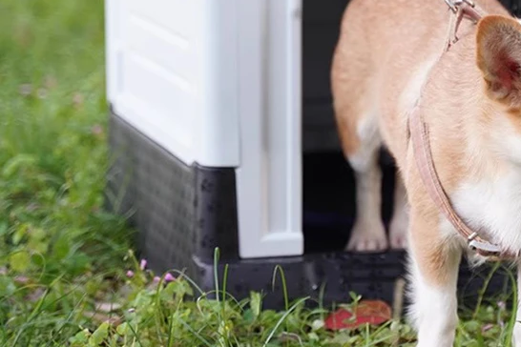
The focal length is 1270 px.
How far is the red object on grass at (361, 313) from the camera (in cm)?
400.0
